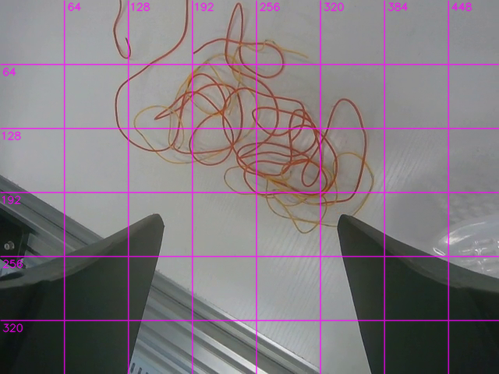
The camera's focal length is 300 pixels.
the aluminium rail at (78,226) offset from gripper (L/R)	left 24.1 centimetres
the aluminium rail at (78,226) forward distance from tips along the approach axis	13.5 centimetres
